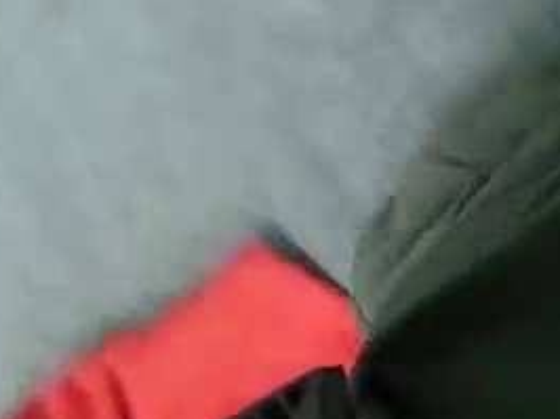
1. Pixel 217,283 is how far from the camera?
It's roughly 31.6 centimeters from the lens.
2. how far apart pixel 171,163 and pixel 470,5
Just about 12.4 centimeters.
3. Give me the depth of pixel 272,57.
32.5 centimeters, roughly.
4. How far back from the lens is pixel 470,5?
Its depth is about 28.4 centimeters.
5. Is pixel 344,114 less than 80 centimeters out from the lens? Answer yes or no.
Yes
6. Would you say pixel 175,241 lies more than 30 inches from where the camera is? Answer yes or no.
No
